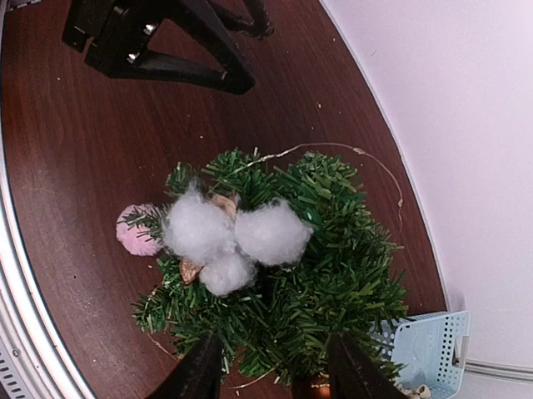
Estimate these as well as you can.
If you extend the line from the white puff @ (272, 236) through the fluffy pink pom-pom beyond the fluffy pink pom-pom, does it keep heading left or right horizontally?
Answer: Left
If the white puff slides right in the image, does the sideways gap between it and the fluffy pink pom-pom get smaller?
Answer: No
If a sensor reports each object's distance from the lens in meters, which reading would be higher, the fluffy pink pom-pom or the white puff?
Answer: The fluffy pink pom-pom
